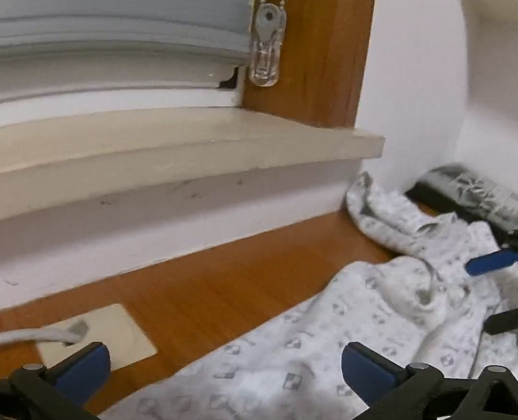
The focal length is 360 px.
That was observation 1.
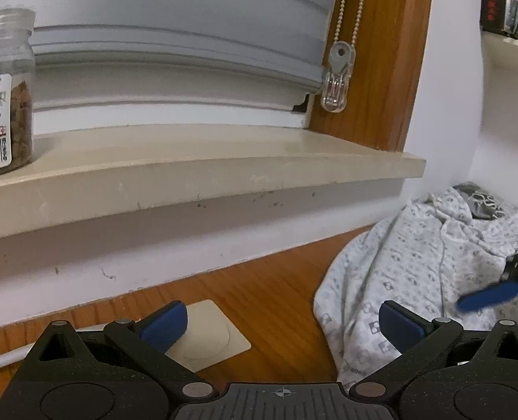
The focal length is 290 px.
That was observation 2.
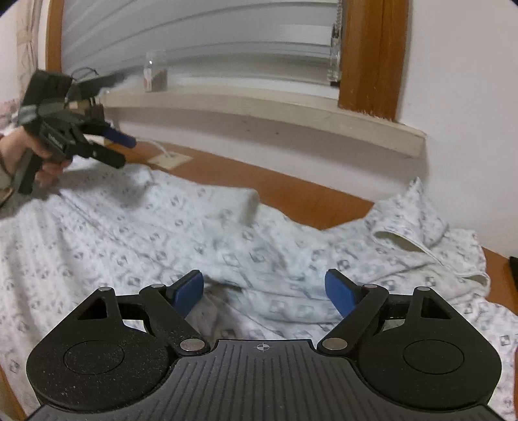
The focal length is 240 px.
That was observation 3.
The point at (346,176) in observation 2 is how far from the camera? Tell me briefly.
I'd say 26.1 centimetres.

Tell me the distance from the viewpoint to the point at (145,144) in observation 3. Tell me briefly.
The point at (145,144) in observation 3 sits about 45.7 centimetres away.

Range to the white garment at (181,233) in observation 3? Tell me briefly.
21.1 centimetres, roughly.

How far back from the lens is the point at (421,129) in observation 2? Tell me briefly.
That's 41.9 centimetres.

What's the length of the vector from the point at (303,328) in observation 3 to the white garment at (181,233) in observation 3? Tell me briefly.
That's roughly 13.6 centimetres.

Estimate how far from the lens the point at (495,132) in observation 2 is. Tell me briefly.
Around 65.8 centimetres.

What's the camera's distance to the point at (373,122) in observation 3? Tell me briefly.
About 22.8 centimetres from the camera.

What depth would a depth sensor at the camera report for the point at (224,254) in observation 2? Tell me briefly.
That's 26.0 centimetres.

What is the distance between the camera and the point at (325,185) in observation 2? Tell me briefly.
31.3 centimetres or so.

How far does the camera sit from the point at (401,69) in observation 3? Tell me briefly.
Estimated at 19.7 centimetres.

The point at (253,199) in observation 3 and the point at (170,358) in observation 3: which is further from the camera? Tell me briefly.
The point at (253,199) in observation 3 is the farther one.

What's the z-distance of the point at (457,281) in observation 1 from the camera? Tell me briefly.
About 32.2 centimetres from the camera.

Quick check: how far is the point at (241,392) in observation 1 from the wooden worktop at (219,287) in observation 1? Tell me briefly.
About 11.6 centimetres, straight-line.

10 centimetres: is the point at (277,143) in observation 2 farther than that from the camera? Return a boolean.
true

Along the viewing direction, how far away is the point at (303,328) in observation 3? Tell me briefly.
14.0 centimetres.

